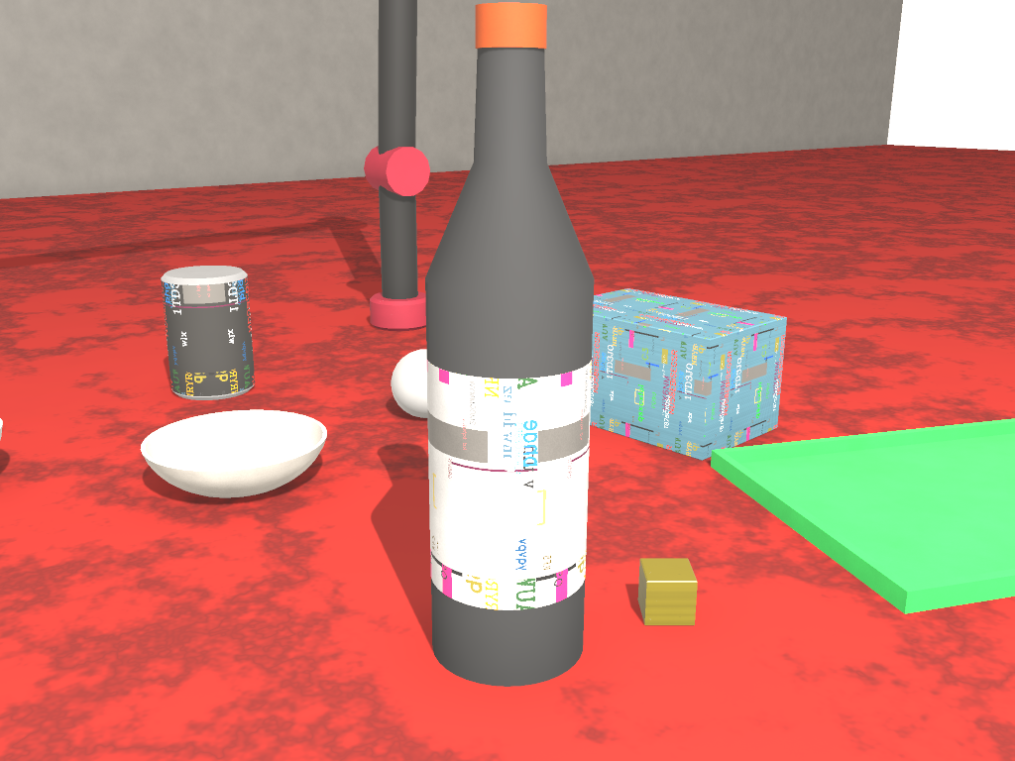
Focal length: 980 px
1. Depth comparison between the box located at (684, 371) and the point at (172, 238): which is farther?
The point at (172, 238) is more distant.
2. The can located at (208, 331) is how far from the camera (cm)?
It's 85.5 centimeters away.
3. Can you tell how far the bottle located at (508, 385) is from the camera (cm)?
41.7 centimeters from the camera.
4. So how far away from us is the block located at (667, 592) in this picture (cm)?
Close to 50.5 centimeters.
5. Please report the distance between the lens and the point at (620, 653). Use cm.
48.6 centimeters, roughly.
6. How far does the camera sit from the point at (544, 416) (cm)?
Maybe 42.4 centimeters.
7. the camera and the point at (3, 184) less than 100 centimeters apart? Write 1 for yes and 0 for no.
0
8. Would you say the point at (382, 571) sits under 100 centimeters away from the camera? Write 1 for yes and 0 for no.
1
